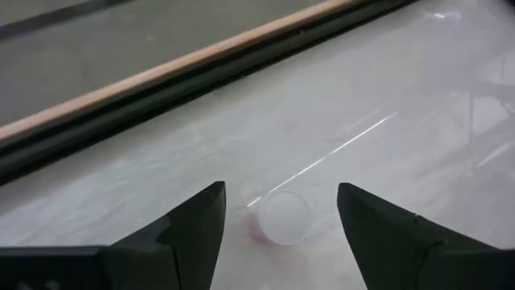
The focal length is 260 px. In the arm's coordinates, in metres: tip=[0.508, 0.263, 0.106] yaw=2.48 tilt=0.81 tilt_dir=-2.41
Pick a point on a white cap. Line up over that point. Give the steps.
White cap: at (283, 217)
Going straight down, the gripper lands at: (254, 223)
Gap right in the picture ~ 0.021 m
Gap up in the picture ~ 0.005 m
Picture right, in the arm's axes = (cos(yaw), sin(yaw)) = (cos(2.48), sin(2.48)) = (-0.789, 0.614)
Picture up, in the arm's axes = (-sin(yaw), cos(yaw)) = (-0.614, -0.789)
Move = gap right * picture right + gap up * picture up = 0.021 * (-0.789, 0.614) + 0.005 * (-0.614, -0.789) = (-0.020, 0.009) m
Target = tip + move = (0.508, 0.263) + (-0.020, 0.009) = (0.488, 0.272) m
Distance to move = sqrt((-0.020)**2 + 0.009**2) = 0.022 m
Lined up before moving (within 0.02 m)? 0.022 >= 0.02, so no
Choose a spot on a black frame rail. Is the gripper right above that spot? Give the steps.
Black frame rail: at (161, 105)
Going straight down, the gripper lands at: (254, 223)
Gap right in the picture ~ -0.075 m
Gap up in the picture ~ 0.086 m
Picture right, in the arm's axes = (cos(yaw), sin(yaw)) = (cos(2.48), sin(2.48)) = (-0.789, 0.614)
Picture up, in the arm's axes = (-sin(yaw), cos(yaw)) = (-0.614, -0.789)
Move = gap right * picture right + gap up * picture up = -0.075 * (-0.789, 0.614) + 0.086 * (-0.614, -0.789) = (0.006, -0.114) m
Target = tip + move = (0.508, 0.263) + (0.006, -0.114) = (0.514, 0.149) m
Distance to move = sqrt(0.006**2 + (-0.114)**2) = 0.114 m
Lined up (within 0.02 m)? 0.114 >= 0.02, so no
